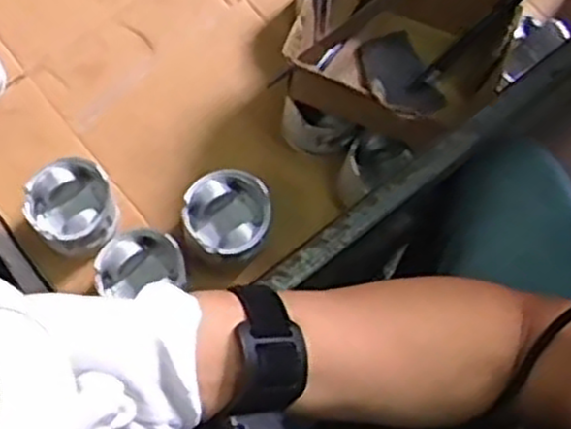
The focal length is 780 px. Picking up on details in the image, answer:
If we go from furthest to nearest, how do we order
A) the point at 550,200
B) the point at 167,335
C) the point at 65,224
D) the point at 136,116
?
1. the point at 136,116
2. the point at 65,224
3. the point at 550,200
4. the point at 167,335

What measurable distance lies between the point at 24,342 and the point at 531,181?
1.921 ft

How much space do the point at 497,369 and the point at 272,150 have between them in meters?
0.55

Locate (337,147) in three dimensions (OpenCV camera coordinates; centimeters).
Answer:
(5.9, -7.6, 88.6)

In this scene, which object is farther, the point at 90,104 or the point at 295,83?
the point at 90,104

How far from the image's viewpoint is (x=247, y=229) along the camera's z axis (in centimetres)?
82.0

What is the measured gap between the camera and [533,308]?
411 millimetres

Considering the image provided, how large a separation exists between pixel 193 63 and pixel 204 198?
20.6 centimetres

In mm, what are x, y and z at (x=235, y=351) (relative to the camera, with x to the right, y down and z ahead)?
(-22, 59, 334)

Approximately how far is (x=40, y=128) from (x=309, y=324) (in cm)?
65.1

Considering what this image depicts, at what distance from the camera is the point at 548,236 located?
73.6 cm

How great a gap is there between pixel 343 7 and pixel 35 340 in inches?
27.61

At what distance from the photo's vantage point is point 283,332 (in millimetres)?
345

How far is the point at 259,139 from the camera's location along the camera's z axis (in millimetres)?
908

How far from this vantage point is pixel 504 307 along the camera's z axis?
0.41 meters

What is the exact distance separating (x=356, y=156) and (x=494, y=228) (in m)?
0.18

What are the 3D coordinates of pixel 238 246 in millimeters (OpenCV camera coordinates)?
(-49, 33, 815)

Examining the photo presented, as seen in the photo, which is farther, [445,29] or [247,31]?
[247,31]

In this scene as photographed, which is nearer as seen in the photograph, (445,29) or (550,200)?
(550,200)

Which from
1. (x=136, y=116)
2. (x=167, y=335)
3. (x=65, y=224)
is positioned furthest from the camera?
(x=136, y=116)

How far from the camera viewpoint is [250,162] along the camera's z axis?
2.954 ft

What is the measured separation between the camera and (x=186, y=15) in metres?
0.96

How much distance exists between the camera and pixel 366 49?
2.778ft
